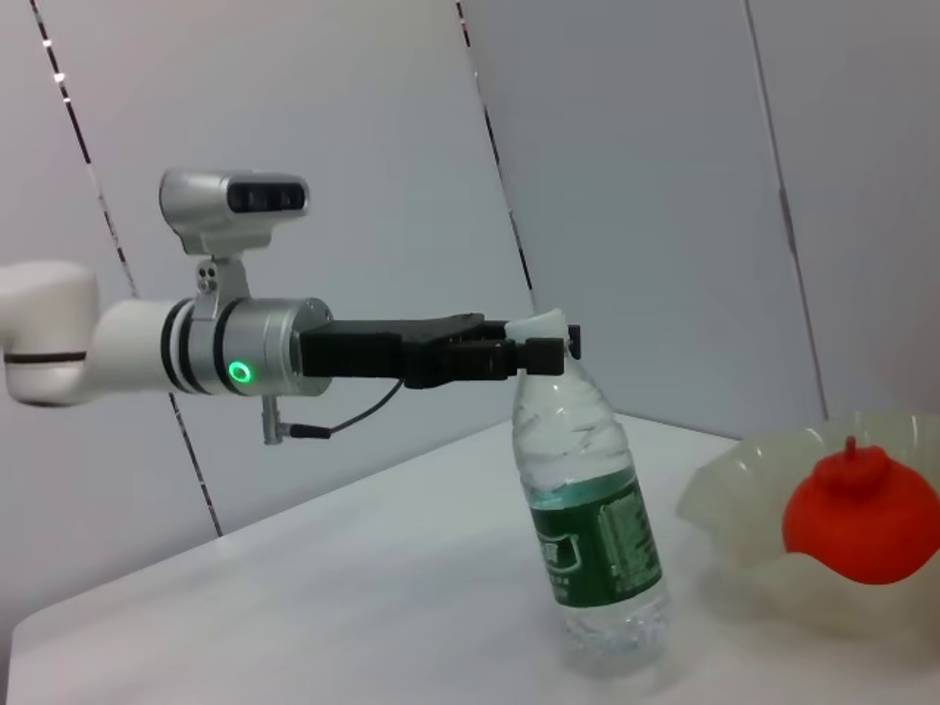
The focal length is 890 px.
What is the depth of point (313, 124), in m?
0.90
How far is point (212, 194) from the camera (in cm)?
46.9
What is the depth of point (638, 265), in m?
0.82
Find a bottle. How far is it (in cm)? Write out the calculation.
Position in the image: (569, 439)
Edges: (536, 529), (642, 500)
Size in the image = sqrt((642 - 536)**2 + (529 - 500)**2) = 110 px
Real size ~ 5.7 cm
Depth = focal length * real size / size in the image = 890 * 5.7 / 110 = 46.1 cm
